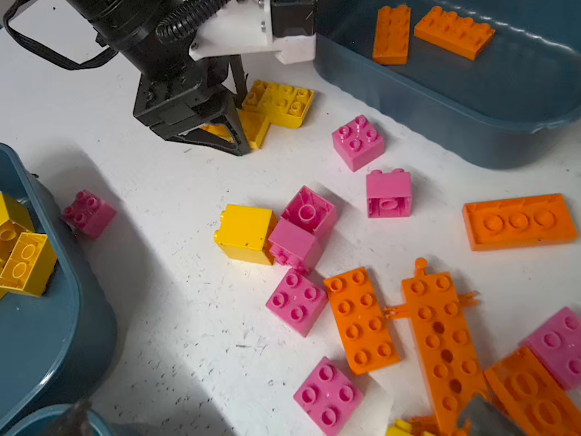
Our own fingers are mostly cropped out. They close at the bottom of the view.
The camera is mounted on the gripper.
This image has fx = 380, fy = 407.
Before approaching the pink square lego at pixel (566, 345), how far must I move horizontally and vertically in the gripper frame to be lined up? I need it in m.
right 0.165 m, down 0.079 m
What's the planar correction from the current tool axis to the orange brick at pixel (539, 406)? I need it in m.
right 0.147 m, down 0.104 m
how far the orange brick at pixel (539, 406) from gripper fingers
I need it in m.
approx. 0.197 m
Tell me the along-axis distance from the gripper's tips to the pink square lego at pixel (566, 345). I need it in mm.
approx. 97 mm
